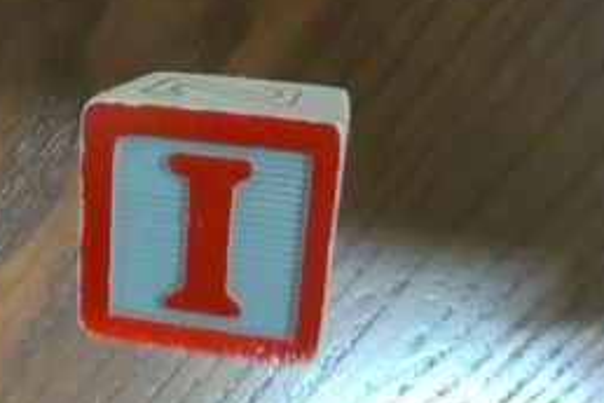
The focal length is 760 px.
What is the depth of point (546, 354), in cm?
11.5
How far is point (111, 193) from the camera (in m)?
0.087
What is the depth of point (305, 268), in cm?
8.6
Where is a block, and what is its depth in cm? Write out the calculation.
Position in the image: (214, 151)
Edges: (83, 200), (332, 227)
Size in the image = √((332 - 83)² + (227 - 200)²) = 250 px
Physical size ≈ 2.9 cm
Depth = focal length · physical size / size in the image = 760 · 2.9 / 250 = 8.8 cm
